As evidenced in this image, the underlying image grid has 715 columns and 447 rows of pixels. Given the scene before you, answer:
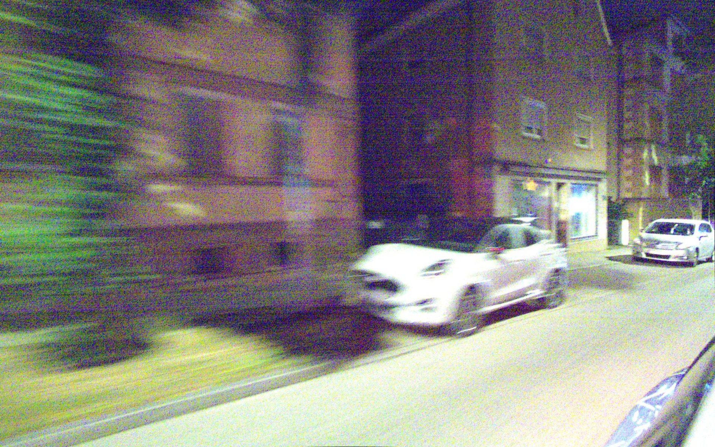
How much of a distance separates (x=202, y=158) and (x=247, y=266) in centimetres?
214

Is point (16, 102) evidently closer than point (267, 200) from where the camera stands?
Yes

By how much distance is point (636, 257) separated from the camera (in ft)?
46.4

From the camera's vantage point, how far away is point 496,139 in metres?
12.2

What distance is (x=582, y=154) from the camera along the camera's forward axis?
16.0 m

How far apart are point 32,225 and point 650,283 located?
11.5m

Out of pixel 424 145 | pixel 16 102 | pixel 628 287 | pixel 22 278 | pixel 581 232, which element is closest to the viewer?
pixel 16 102

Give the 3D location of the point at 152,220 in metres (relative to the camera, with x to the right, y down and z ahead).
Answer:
(-3.41, 0.01, 6.28)

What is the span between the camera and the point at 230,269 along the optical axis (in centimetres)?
718

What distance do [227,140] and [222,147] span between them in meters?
0.16

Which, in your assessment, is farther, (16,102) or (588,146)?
(588,146)

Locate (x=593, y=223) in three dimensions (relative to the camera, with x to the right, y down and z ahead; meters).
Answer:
(11.40, 0.20, 17.52)

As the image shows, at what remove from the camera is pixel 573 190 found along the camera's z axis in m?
16.7

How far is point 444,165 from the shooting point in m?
13.9

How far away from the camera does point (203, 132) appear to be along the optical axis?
6.83m

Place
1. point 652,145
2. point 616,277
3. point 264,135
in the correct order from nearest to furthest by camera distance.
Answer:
1. point 264,135
2. point 616,277
3. point 652,145

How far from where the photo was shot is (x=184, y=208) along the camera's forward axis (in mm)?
6589

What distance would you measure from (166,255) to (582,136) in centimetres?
1784

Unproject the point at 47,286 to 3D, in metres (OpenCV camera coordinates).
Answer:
(-2.45, 0.52, 2.96)

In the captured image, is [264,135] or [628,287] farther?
[628,287]

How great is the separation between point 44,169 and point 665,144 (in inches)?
1177

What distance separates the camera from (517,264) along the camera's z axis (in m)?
5.58

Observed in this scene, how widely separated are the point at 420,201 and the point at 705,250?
1010 centimetres
